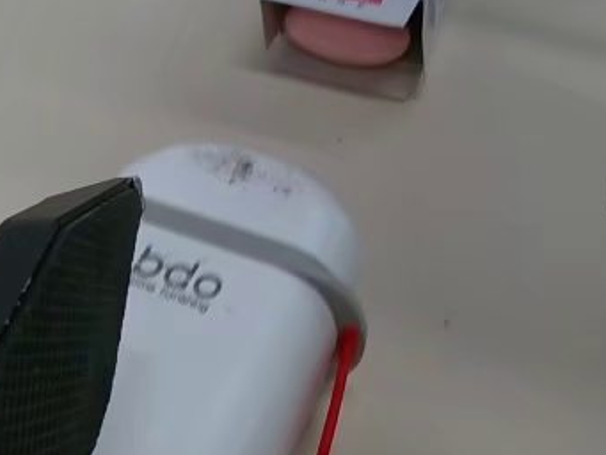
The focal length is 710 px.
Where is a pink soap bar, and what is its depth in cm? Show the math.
Pixel: (352, 38)
Edges: (285, 29), (404, 53)
Size in pixels = sqrt((404 - 285)^2 + (53 - 29)^2) = 121 px
True size: about 4.3 cm
Distance from the camera = focal length * true size / size in pixels = 710 * 4.3 / 121 = 25.2 cm
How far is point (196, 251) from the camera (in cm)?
14.4
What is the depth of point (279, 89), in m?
0.256
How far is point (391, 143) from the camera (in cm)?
23.7
